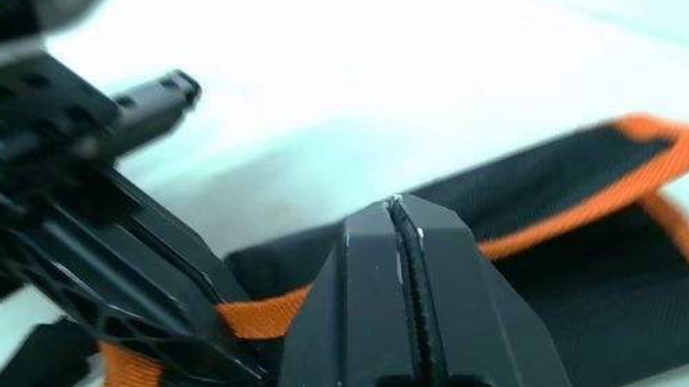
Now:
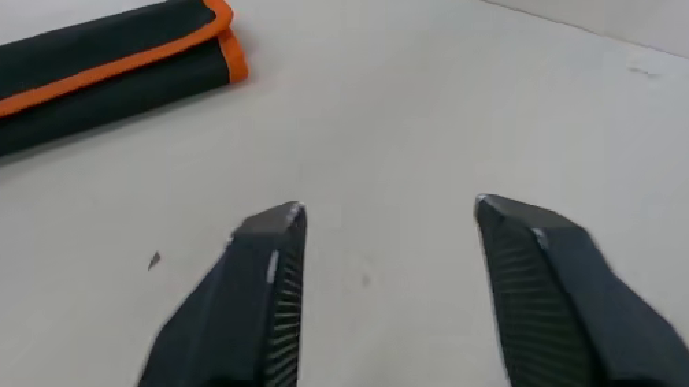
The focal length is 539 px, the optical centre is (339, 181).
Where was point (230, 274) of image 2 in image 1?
on the gripper
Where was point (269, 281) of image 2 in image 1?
on the gripper
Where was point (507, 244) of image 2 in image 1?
on the gripper
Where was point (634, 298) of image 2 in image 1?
on the gripper
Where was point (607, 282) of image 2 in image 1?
on the gripper
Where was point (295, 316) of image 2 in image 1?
on the gripper
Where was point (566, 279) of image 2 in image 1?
on the gripper
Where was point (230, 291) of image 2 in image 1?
on the gripper
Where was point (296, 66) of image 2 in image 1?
out of view
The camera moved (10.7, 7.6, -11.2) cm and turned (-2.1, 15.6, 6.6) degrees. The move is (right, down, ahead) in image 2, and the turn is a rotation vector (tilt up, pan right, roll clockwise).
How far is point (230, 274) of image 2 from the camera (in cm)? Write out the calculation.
Same point in image 1: it moves with the camera, so can't triangulate
Depth ≈ 7.0 cm
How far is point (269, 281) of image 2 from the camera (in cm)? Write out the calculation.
Same point in image 1: it moves with the camera, so can't triangulate
Depth ≈ 6.9 cm
